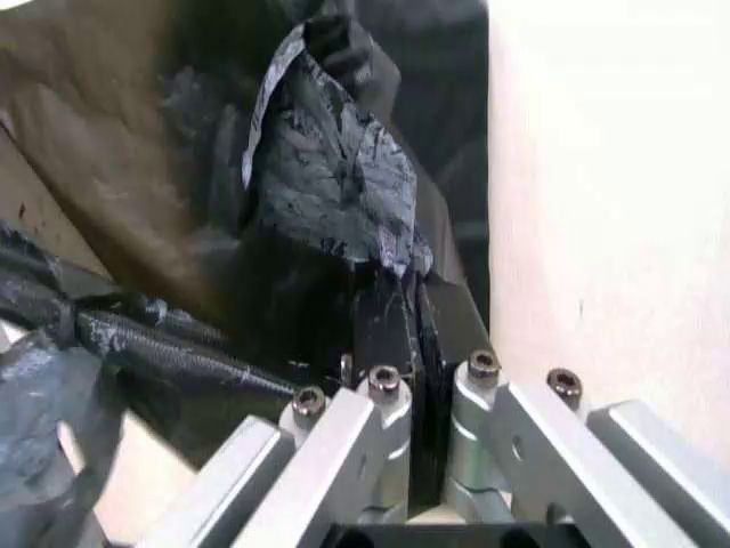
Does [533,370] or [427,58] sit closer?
[427,58]

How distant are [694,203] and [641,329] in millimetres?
91

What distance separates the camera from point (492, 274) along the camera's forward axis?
1.141 ft

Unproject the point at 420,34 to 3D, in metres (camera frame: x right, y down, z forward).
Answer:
(0.044, -0.134, 0.272)

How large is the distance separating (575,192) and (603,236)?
4.0 cm

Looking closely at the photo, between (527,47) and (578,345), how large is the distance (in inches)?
8.30

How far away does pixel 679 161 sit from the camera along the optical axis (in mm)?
283

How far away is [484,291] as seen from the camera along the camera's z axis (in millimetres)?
331

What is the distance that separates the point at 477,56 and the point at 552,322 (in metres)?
0.20

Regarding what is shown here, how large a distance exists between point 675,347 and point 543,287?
0.409 feet

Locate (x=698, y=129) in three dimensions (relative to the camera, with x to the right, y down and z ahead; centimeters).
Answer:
(25.4, -8.3, 27.3)

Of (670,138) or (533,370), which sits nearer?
(670,138)

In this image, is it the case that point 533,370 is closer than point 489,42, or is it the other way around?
point 489,42

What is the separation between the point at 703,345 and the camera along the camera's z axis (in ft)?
1.07

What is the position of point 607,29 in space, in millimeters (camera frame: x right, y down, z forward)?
(180, -135, 266)

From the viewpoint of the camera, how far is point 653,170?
0.949 feet

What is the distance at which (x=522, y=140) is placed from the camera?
0.997 feet

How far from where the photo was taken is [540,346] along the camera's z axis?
36.2 centimetres

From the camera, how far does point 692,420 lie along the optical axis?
352 mm

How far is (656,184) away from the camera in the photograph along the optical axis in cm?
29.2

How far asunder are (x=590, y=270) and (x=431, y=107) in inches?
7.11
